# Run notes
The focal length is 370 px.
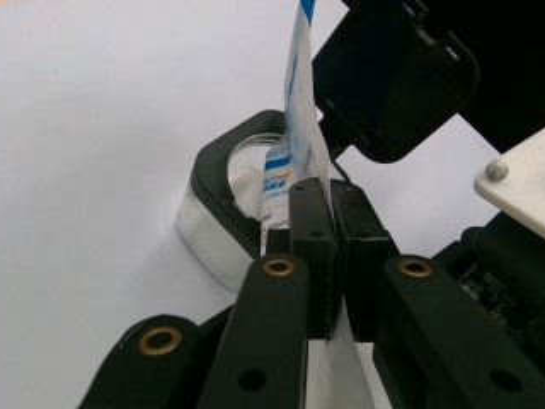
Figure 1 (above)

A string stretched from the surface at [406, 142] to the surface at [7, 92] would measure 0.255 m.
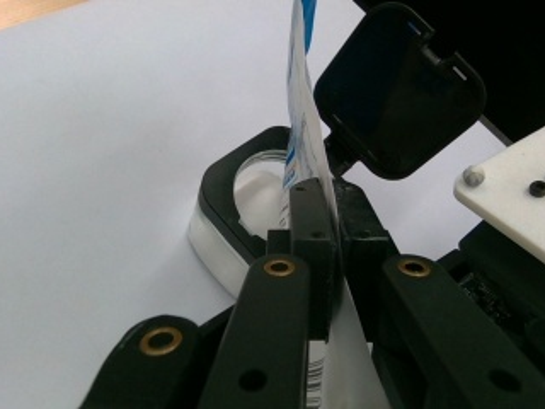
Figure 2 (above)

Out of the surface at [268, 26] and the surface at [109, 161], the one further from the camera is the surface at [268, 26].
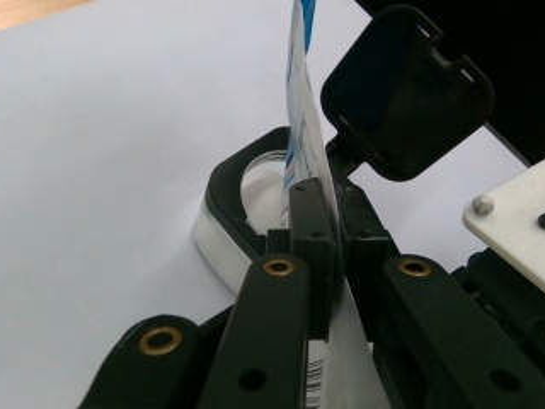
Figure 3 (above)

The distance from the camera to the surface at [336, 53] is 0.379 m.
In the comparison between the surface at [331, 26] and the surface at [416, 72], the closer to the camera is the surface at [416, 72].
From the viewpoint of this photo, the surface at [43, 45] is 0.282 m away.
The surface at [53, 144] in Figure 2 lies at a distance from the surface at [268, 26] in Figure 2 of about 0.226 m.
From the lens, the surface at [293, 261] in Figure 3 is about 0.077 m away.
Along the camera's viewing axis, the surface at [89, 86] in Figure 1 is 0.271 m out.
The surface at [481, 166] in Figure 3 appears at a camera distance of 0.377 m.
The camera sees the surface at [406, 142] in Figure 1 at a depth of 0.194 m.
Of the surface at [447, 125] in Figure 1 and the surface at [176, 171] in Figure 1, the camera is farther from the surface at [447, 125] in Figure 1.
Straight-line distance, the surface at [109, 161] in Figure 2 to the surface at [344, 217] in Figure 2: 0.215 m.
